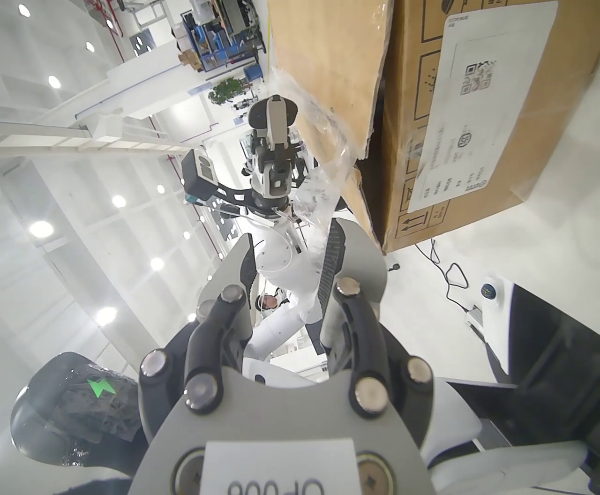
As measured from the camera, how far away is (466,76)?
11.1cm

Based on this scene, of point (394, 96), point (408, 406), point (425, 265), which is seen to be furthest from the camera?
point (425, 265)

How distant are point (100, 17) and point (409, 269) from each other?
871.9 centimetres

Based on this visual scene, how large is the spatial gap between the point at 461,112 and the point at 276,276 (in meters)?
0.388

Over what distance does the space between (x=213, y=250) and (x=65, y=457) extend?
802.5 cm

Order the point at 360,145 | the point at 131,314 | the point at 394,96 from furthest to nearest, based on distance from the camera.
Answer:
the point at 131,314, the point at 360,145, the point at 394,96

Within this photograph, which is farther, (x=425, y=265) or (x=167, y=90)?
(x=167, y=90)

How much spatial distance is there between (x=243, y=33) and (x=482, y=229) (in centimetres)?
587.5

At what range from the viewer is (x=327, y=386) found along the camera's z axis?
6.0 centimetres

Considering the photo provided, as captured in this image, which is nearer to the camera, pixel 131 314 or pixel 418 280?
pixel 418 280

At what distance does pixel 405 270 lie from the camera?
197.9 centimetres

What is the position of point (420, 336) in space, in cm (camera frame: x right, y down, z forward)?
(118.5, 90.6, 202.5)

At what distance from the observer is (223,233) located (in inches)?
314.41

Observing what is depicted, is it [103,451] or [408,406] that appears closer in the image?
[408,406]

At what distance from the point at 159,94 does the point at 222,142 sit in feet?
7.019

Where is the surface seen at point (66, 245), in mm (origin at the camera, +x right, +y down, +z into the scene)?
(-4617, 138, 4385)

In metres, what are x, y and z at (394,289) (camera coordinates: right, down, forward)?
(1.072, 0.534, 2.329)

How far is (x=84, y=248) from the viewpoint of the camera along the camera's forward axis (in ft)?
14.836

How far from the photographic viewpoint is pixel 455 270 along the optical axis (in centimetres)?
131.2

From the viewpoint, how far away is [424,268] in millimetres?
1656

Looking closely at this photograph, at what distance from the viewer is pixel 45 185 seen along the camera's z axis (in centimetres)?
405.2

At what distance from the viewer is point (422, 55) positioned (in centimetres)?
10.1

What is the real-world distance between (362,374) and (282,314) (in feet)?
1.951
